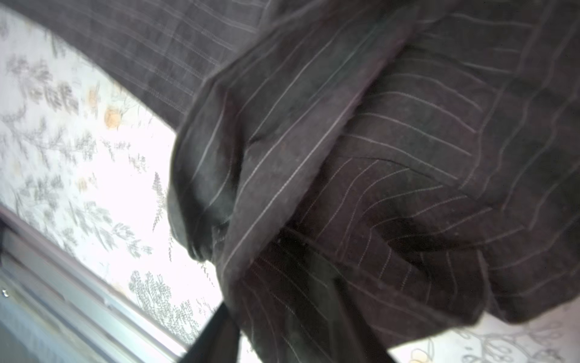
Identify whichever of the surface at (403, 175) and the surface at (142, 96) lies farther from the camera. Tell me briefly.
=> The surface at (142, 96) is the more distant one.
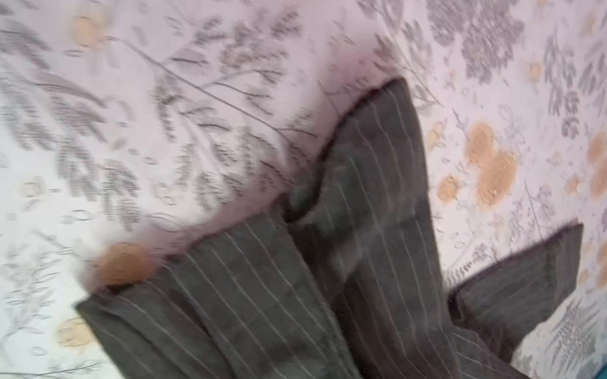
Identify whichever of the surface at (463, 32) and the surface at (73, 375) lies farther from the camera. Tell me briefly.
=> The surface at (463, 32) is the more distant one.
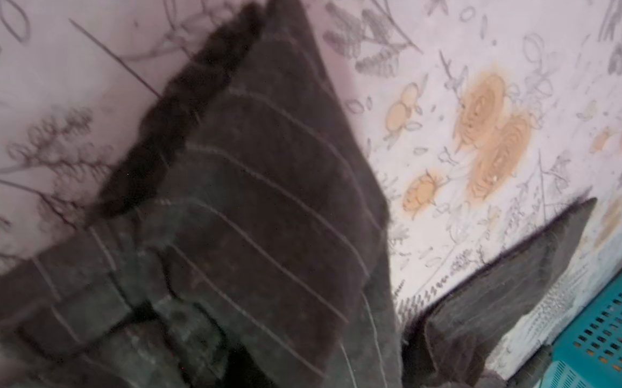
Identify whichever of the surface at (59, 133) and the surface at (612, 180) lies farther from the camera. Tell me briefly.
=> The surface at (612, 180) is the more distant one.
